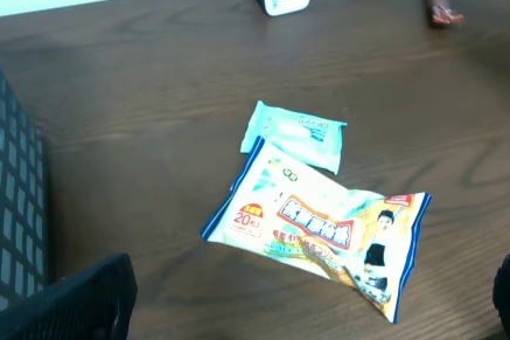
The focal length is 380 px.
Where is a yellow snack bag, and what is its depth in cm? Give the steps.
Position in the image: (336, 231)
Opposite edges: (236, 181), (414, 259)
Span in the image = √((414 − 236)² + (259 − 181)²) = 194 px
Real span ≈ 21.8 cm
Depth = focal length × real span ÷ span in the image = 380 × 21.8 ÷ 194 = 42.7 cm
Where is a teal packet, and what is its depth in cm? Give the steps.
Position in the image: (305, 134)
Opposite edges: (247, 125), (341, 147)
Span in the image = √((341 − 247)² + (147 − 125)²) = 97 px
Real span ≈ 12.9 cm
Depth = focal length × real span ÷ span in the image = 380 × 12.9 ÷ 97 = 50.5 cm
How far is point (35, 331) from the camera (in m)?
0.067
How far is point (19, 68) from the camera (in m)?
0.561
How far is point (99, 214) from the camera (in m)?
0.424
